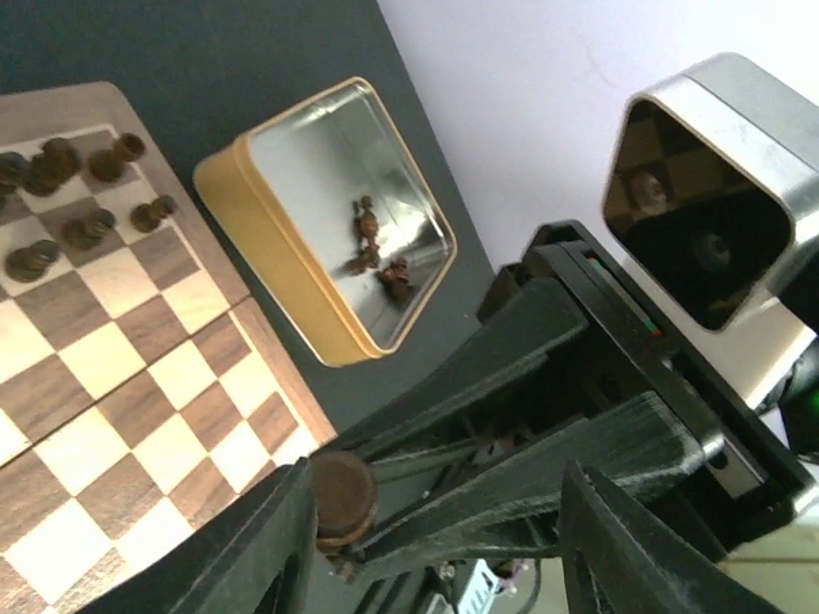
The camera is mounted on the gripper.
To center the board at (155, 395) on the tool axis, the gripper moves 15 cm to the left and 9 cm down.
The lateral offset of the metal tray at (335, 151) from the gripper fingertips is 10 cm to the left.
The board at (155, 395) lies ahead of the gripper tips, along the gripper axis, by 15 cm.
